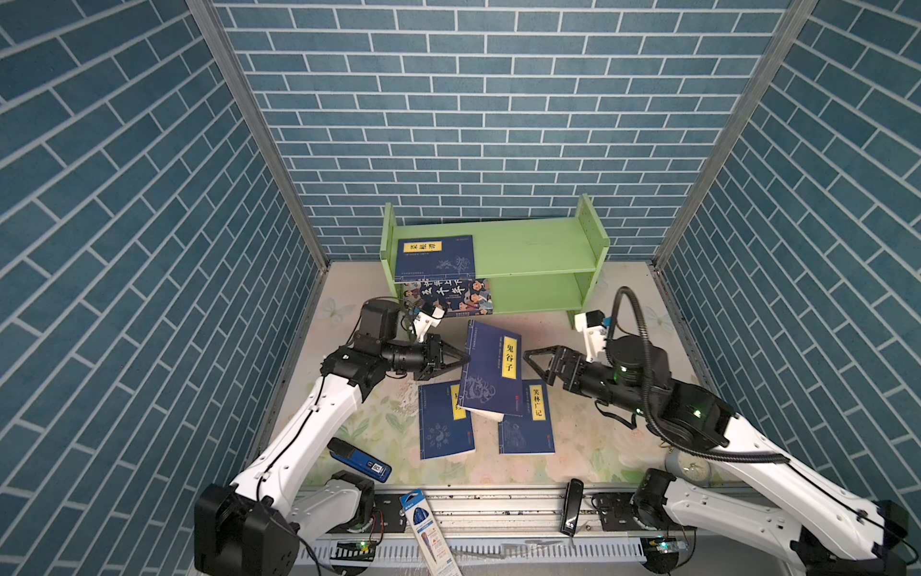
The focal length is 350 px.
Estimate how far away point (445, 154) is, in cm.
97.5
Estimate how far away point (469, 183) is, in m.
1.052
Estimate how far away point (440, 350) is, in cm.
67.7
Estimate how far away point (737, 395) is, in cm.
90.6
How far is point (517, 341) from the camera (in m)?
0.786
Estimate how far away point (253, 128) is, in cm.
89.7
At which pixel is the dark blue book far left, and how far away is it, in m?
(428, 393), 0.928 m
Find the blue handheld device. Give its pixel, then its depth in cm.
(348, 453), 79.3 cm
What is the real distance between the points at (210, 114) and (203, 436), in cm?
68.3
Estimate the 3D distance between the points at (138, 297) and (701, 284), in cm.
132.4
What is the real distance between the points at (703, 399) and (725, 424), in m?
0.037
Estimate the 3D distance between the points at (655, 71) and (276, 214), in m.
1.054
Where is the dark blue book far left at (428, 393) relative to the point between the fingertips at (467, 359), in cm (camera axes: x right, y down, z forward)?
-11.1, 12.9, 21.1
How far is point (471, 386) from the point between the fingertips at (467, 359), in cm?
5.5
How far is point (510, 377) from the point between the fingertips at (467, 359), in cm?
9.9
